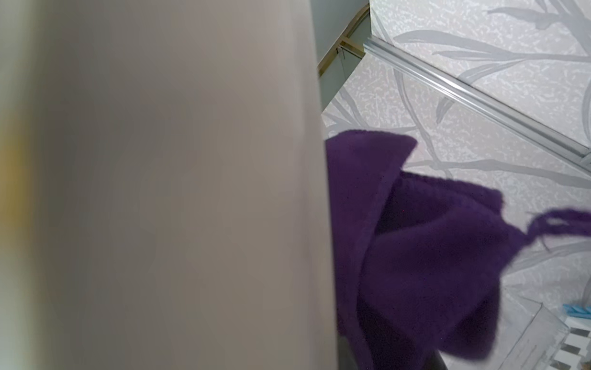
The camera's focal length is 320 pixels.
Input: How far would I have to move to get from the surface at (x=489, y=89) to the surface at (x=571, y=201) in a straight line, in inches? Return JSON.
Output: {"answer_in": 10.7}
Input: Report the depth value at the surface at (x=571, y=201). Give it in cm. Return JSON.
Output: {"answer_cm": 63.2}
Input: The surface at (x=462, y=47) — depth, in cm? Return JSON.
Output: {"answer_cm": 63.4}
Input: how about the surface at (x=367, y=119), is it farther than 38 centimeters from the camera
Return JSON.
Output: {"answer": true}
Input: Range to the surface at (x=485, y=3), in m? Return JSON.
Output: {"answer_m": 0.518}
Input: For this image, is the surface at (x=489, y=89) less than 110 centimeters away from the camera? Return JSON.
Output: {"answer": true}
